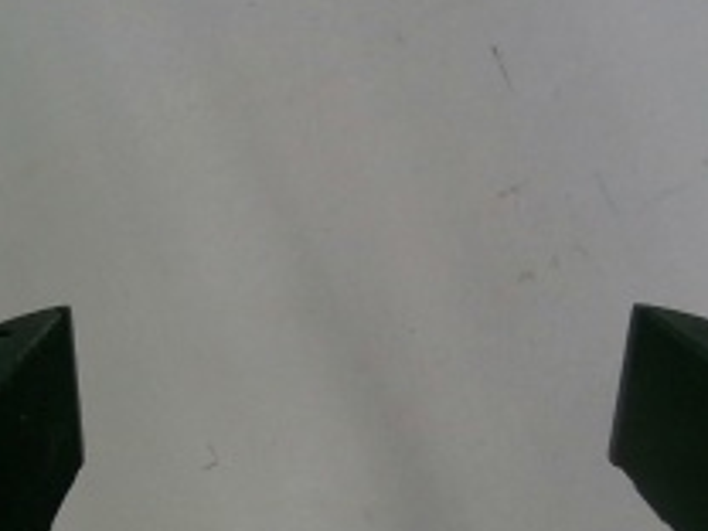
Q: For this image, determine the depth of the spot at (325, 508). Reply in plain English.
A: The camera is 233 millimetres from the spot at (325, 508).
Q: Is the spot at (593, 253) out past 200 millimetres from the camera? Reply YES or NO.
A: YES.
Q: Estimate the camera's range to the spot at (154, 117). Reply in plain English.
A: That's 236 millimetres.
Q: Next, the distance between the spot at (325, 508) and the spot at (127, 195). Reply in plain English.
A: About 119 millimetres apart.
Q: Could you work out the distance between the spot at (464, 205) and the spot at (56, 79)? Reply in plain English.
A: About 138 millimetres apart.
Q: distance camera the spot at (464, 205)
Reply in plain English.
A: About 240 millimetres.
